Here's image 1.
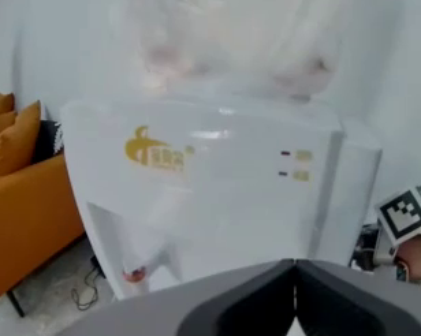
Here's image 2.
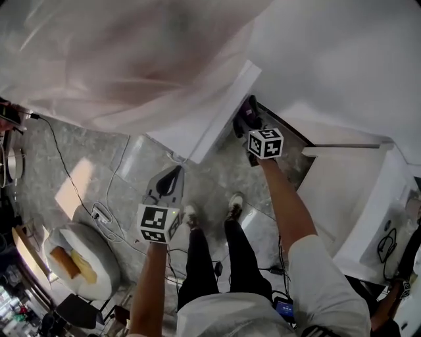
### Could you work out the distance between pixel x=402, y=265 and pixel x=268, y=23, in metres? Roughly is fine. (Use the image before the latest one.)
0.35 metres

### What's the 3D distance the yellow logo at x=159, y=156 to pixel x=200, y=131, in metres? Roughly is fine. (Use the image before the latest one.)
0.04 metres

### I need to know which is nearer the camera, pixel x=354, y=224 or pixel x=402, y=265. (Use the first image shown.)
Pixel x=354, y=224

